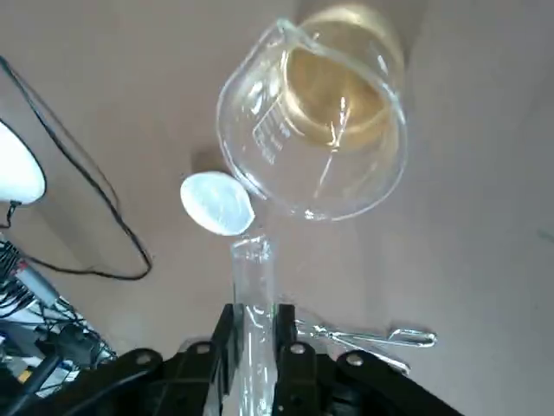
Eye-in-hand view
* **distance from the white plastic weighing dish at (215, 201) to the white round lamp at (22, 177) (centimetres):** 25.6
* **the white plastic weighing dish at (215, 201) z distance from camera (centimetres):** 29.0
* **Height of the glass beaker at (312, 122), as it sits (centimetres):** 9.7
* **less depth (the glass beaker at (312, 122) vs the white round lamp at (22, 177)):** glass beaker
